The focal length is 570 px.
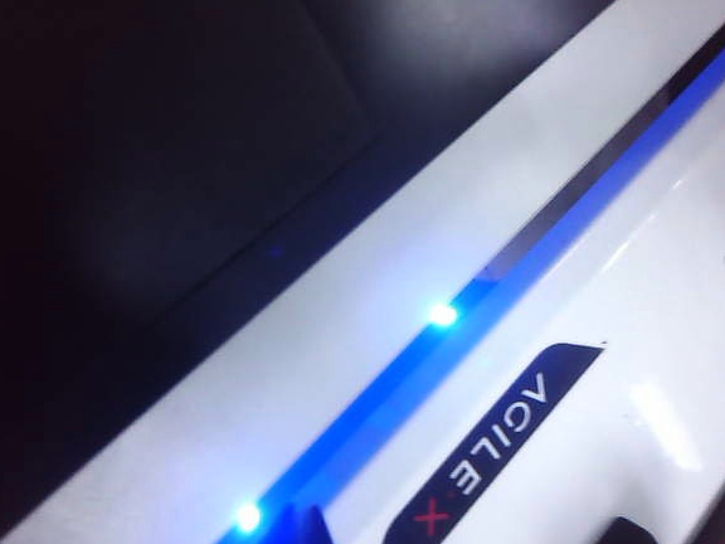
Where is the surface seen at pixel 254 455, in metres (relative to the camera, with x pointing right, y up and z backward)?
(-0.038, -0.064, -0.198)

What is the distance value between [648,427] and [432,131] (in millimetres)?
234

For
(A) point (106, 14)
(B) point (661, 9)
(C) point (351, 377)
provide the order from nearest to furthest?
1. (A) point (106, 14)
2. (C) point (351, 377)
3. (B) point (661, 9)

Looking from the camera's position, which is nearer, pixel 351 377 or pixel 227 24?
pixel 227 24

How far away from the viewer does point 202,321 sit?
109mm

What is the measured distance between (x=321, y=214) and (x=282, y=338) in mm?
89

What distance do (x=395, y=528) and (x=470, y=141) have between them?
156 mm

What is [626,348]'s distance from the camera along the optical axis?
277 millimetres

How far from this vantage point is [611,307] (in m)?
0.270

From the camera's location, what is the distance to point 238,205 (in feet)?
0.356

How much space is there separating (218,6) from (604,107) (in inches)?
8.03

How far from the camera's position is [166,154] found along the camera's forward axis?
10.1cm

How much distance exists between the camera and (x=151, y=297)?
0.338 ft

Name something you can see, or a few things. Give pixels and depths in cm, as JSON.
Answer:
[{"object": "dark label", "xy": [497, 450], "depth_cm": 24.7}]

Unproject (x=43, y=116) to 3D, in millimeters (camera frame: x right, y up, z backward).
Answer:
(-51, 25, -91)

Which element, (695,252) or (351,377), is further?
(695,252)

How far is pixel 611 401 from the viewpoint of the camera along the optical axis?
0.275m

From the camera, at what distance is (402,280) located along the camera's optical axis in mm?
217
